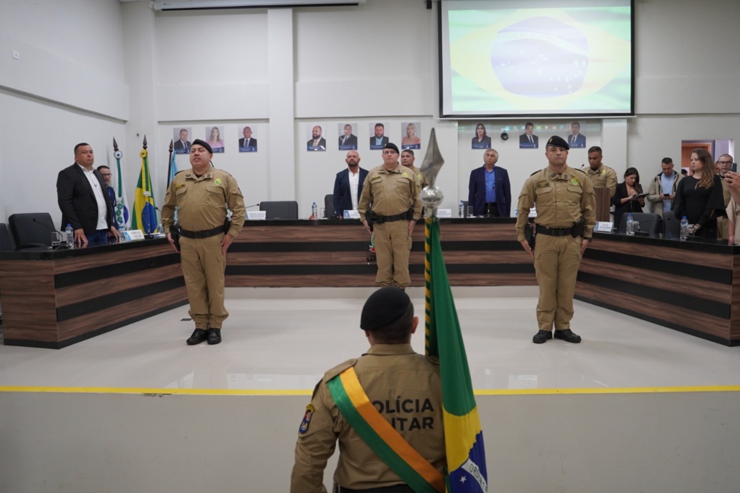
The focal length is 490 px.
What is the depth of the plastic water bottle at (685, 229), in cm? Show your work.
Edges: (685, 216), (684, 239)
Real size parallel to the image plane ≈ 20.9 cm
Size in pixels = sqrt((685 - 684)^2 + (239 - 216)^2) = 23 px
Depth = focal length * real size / size in pixels = 490 * 20.9 / 23 = 445.3 cm
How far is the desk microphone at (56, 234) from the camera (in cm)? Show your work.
Edges: (32, 220), (70, 239)
Real size parallel to the image plane ≈ 36.3 cm
Size in pixels = sqrt((70 - 32)^2 + (239 - 220)^2) = 42 px
Depth = focal length * real size / size in pixels = 490 * 36.3 / 42 = 423.5 cm
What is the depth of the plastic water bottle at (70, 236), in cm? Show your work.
Edges: (68, 223), (70, 248)
Real size parallel to the image plane ≈ 22.4 cm
Size in pixels = sqrt((70 - 68)^2 + (248 - 223)^2) = 25 px
Depth = focal length * real size / size in pixels = 490 * 22.4 / 25 = 439.0 cm
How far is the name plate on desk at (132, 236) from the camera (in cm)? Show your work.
Edges: (121, 239), (144, 236)
Real size parallel to the image plane ≈ 23.0 cm
Size in pixels = sqrt((144 - 121)^2 + (239 - 236)^2) = 23 px
Depth = focal length * real size / size in pixels = 490 * 23.0 / 23 = 490.0 cm
